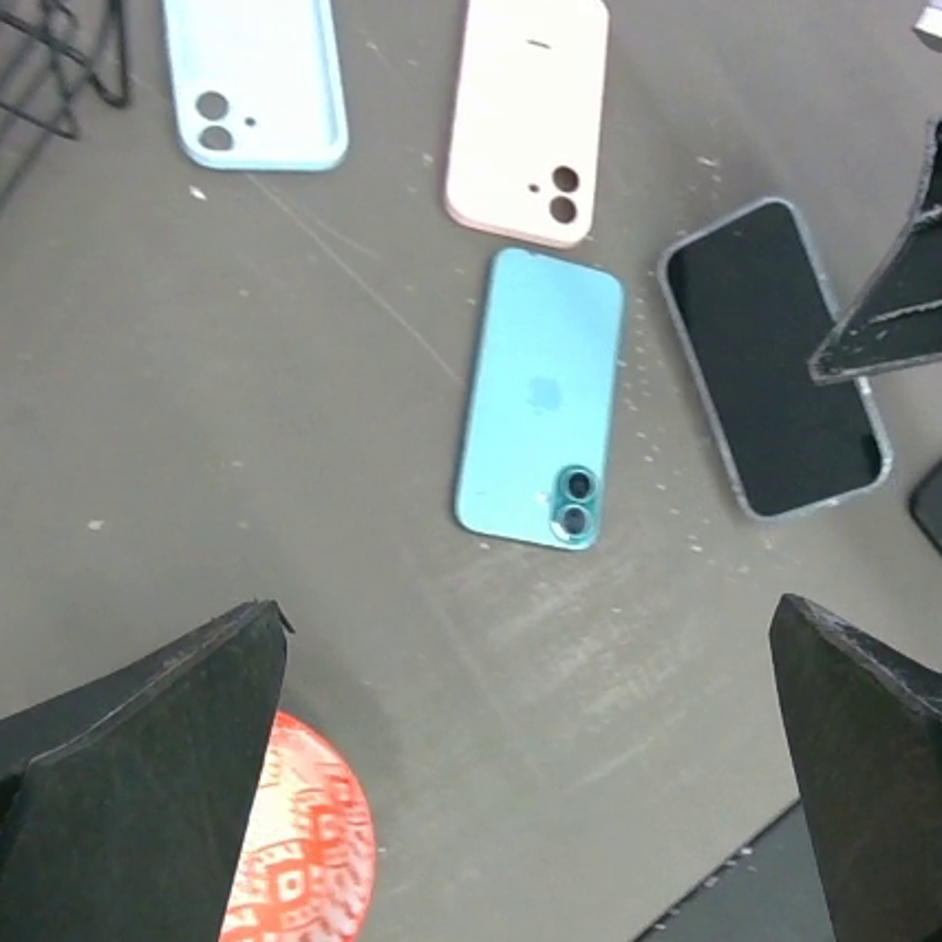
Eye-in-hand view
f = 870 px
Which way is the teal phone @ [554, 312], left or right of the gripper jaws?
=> right
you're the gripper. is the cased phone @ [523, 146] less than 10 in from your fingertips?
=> nope
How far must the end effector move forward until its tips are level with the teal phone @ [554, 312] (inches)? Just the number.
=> 10.8
